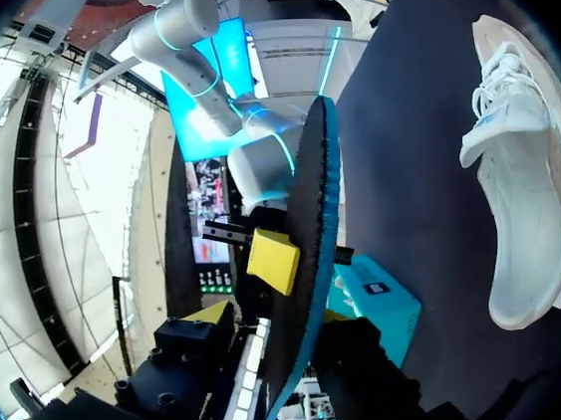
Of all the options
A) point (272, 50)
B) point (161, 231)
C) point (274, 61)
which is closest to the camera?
point (272, 50)

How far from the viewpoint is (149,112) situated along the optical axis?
179.75 inches

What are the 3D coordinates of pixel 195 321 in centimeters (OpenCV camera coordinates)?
(-3.6, 4.9, 7.7)

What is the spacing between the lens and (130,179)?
441.1 centimetres

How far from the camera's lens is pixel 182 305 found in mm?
5785

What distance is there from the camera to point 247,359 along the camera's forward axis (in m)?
5.987

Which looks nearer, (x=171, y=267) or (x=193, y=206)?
(x=171, y=267)

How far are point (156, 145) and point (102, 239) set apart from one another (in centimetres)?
289.0

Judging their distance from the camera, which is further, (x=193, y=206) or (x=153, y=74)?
(x=193, y=206)

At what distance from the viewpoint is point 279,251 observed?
0.096 metres

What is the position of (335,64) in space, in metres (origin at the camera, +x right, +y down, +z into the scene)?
(0.999, -2.589, 2.993)

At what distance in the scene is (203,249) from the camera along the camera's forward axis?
6807 millimetres

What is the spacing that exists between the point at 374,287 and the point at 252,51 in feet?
12.559

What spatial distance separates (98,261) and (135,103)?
13.228 feet

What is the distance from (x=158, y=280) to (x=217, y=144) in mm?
4888

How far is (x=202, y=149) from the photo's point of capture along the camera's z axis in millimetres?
1518

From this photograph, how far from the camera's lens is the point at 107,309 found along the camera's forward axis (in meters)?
3.560

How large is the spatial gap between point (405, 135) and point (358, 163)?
0.339 meters

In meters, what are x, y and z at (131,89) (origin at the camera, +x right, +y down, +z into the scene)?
(-3.487, -2.988, 3.471)

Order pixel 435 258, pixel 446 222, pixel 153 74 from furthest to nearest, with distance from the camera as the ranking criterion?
1. pixel 153 74
2. pixel 435 258
3. pixel 446 222

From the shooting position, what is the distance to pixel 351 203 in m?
0.853

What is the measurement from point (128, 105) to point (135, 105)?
25.5 cm

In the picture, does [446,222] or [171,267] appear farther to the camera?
[171,267]
